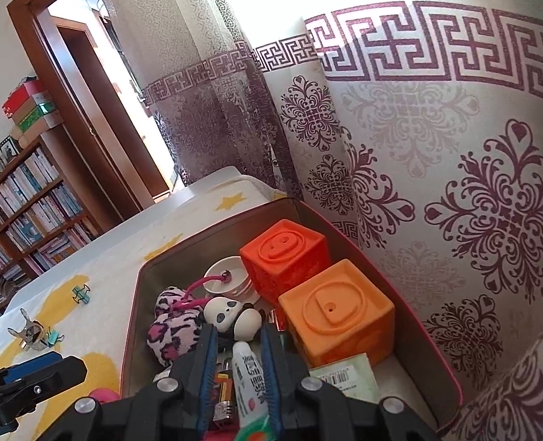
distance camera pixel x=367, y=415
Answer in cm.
approx. 6.2 centimetres
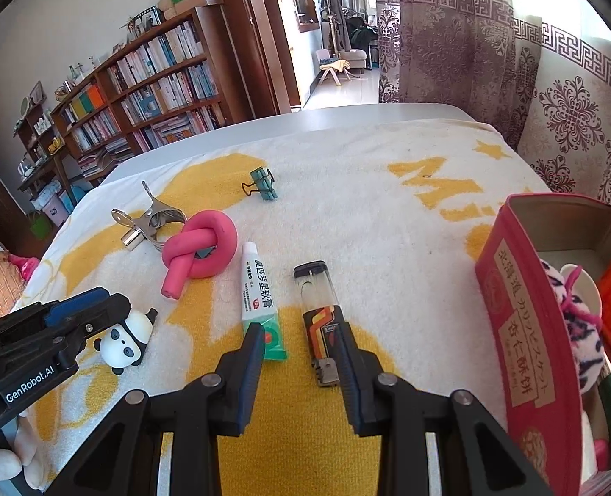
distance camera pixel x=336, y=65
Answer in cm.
approx. 266.3 centimetres
